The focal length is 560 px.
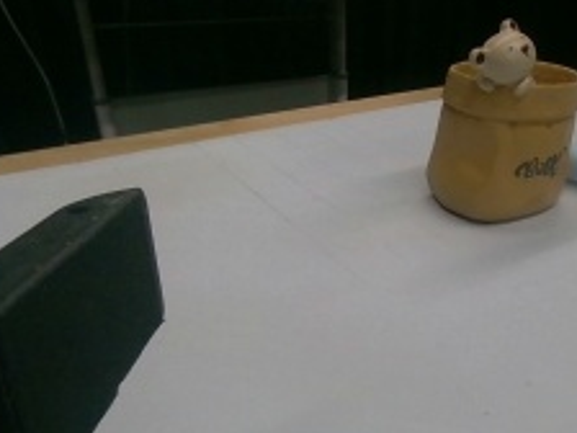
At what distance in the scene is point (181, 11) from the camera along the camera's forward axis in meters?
1.704

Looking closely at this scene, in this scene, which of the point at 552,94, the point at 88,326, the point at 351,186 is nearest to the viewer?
the point at 88,326

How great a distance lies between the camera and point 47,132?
5.364ft

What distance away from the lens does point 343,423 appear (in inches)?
7.22

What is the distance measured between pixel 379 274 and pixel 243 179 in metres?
0.140

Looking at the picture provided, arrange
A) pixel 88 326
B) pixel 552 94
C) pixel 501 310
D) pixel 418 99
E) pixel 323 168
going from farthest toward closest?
pixel 418 99 > pixel 323 168 > pixel 552 94 > pixel 501 310 > pixel 88 326

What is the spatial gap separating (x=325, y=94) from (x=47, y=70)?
828mm

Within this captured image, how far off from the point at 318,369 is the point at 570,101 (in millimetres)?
197

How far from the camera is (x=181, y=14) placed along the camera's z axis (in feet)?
5.596

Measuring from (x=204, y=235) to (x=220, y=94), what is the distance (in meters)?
1.565

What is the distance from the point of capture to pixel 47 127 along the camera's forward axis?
5.353 ft

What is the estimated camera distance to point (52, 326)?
7.3 cm

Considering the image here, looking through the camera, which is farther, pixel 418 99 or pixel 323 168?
pixel 418 99

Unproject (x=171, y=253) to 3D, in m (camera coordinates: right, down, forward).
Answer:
(-0.057, 0.019, 0.292)

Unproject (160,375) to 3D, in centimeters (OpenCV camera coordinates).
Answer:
(-4.6, 5.8, 21.3)

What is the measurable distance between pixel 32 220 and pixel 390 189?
0.669ft

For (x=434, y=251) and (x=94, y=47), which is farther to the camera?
(x=94, y=47)

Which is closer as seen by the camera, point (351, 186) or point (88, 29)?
point (351, 186)

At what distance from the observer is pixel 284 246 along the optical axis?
29.4cm

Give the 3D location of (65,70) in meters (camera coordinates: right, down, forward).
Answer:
(-0.567, -0.375, 1.596)

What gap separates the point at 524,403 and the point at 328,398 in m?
0.070

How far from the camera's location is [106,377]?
84mm

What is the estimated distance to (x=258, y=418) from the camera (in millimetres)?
190
